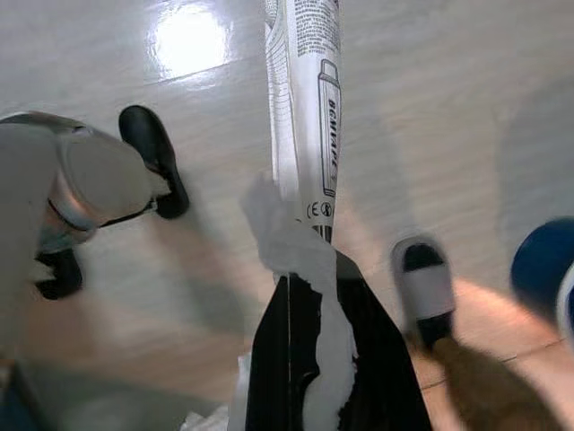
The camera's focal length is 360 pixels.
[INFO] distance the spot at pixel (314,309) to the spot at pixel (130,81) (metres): 0.61
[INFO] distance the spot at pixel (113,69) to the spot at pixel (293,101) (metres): 0.56
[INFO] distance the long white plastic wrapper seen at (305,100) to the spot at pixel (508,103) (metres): 0.61
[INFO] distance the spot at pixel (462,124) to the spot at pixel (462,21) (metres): 0.16
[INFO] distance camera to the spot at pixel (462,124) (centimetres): 62
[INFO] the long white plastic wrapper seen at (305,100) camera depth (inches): 5
